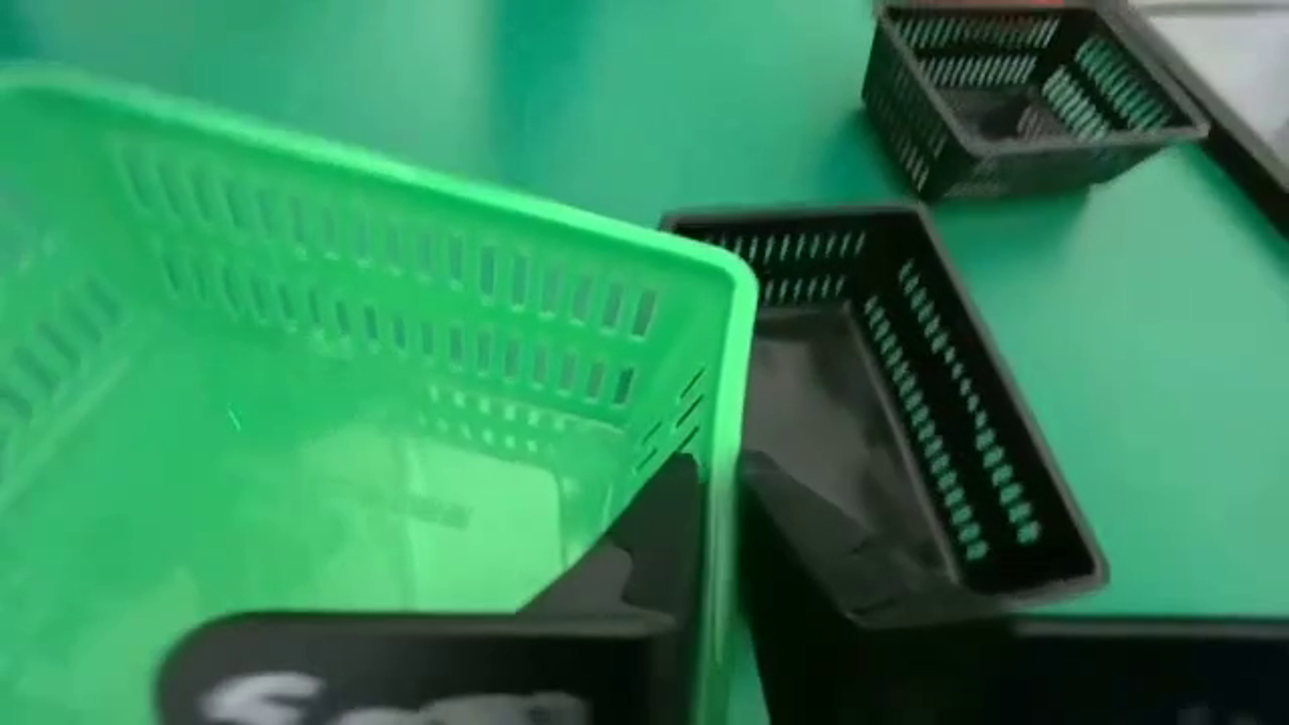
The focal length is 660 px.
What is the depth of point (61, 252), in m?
0.15
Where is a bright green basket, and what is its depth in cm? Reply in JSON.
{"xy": [365, 365], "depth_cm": 17.2}
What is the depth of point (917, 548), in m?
0.25
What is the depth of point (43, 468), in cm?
14.9
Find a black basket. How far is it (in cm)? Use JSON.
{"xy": [1018, 101], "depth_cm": 39.9}
